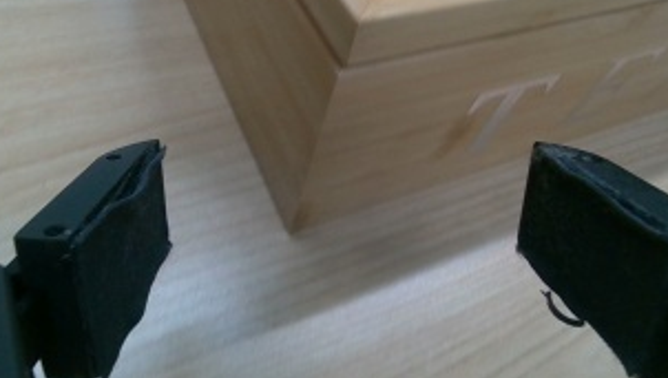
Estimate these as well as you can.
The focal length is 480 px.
> distance camera the spot at 164,120
[a] 42.3 cm
[b] 16.9 cm
[c] 10.7 cm
[d] 26.7 cm
[b]
> Let me know the depth of the spot at 91,7.
[a] 32.5 cm
[b] 94.6 cm
[c] 19.0 cm
[d] 55.4 cm
[c]
> How much distance separates the camera from the spot at 63,142?
[a] 10.5 cm
[b] 15.6 cm
[b]
> Calculate the distance from the spot at 423,197 to the spot at 91,7.
[a] 15.6 cm
[b] 9.4 cm
[a]
> Quick one: depth of the spot at 514,295?
[a] 16.3 cm
[b] 8.2 cm
[a]
> What's the range from the camera to the spot at 494,193?
[a] 40.0 cm
[b] 18.2 cm
[b]
> In the actual world, the spot at 514,295 is how far from the spot at 47,40?
[a] 41.8 cm
[b] 19.4 cm
[b]
